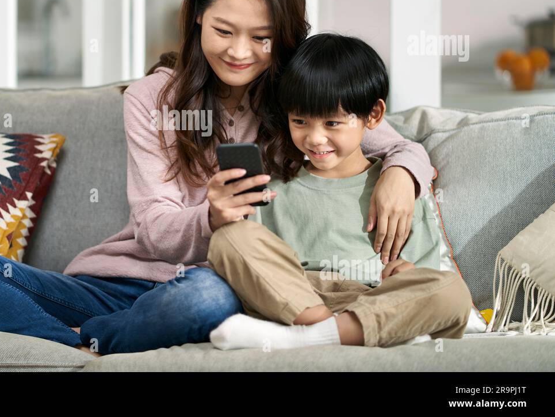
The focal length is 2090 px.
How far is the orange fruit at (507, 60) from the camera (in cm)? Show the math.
Edges: (513, 50), (498, 68)
Actual size ~ 7.3 cm
Apparent size = sqrt((513 - 498)**2 + (68 - 50)**2) = 23 px
Depth = focal length * actual size / apparent size = 2090 * 7.3 / 23 = 663.3 cm
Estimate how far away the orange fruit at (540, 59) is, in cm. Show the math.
Edges: (539, 47), (539, 71)
Actual size ~ 7.5 cm
Apparent size = 71 - 47 = 24 px
Depth = focal length * actual size / apparent size = 2090 * 7.5 / 24 = 653.1 cm
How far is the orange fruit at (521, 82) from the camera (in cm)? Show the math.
Edges: (511, 83), (535, 82)
Actual size ~ 7.3 cm
Apparent size = sqrt((535 - 511)**2 + (83 - 82)**2) = 24 px
Depth = focal length * actual size / apparent size = 2090 * 7.3 / 24 = 635.7 cm
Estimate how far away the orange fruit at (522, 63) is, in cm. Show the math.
Edges: (508, 69), (533, 69)
Actual size ~ 7.8 cm
Apparent size = 533 - 508 = 25 px
Depth = focal length * actual size / apparent size = 2090 * 7.8 / 25 = 652.1 cm
